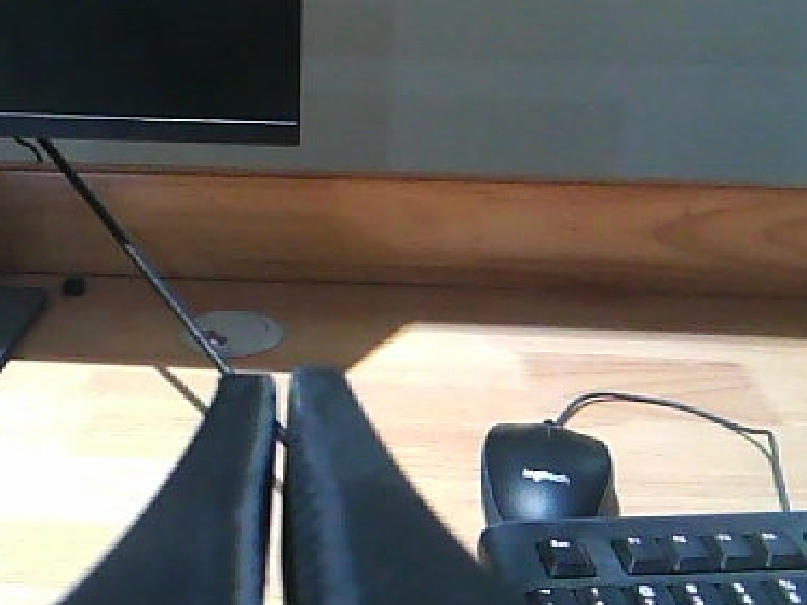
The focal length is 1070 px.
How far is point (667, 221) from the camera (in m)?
0.731
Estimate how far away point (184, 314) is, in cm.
58.3
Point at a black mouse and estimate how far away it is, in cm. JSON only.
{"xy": [551, 467], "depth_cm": 48.9}
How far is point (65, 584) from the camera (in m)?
0.466
